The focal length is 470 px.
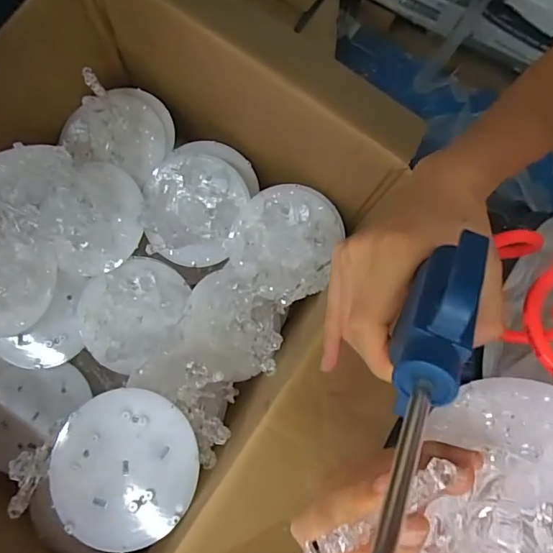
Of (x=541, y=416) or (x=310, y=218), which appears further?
(x=310, y=218)

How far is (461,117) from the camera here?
121.5 centimetres

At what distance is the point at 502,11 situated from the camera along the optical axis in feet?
3.402

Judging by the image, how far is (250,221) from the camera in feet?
1.783

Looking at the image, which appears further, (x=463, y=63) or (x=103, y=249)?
(x=463, y=63)

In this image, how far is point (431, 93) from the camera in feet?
3.964

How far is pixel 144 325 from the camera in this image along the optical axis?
1.729ft

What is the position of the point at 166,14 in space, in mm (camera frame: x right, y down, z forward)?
(-102, -243, 428)

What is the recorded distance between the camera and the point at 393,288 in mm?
218

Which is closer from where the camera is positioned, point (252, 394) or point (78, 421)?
point (78, 421)

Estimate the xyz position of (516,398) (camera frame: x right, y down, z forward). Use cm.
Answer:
(11.5, 5.9, 23.5)

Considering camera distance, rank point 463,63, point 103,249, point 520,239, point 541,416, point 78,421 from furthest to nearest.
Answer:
point 463,63
point 103,249
point 78,421
point 520,239
point 541,416

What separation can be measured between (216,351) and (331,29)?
33.03 inches

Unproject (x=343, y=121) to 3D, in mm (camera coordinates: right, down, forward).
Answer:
(59, -139, 425)

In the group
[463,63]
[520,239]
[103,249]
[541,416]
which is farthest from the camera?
[463,63]

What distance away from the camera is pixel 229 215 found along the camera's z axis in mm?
540

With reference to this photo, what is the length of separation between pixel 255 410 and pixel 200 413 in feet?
0.276

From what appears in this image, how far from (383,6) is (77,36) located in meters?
0.905

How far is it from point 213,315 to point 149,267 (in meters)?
0.093

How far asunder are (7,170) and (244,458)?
1.150ft

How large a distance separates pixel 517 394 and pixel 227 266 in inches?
14.64

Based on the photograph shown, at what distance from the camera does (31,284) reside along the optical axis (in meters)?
0.510

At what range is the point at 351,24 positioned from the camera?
1.260 meters
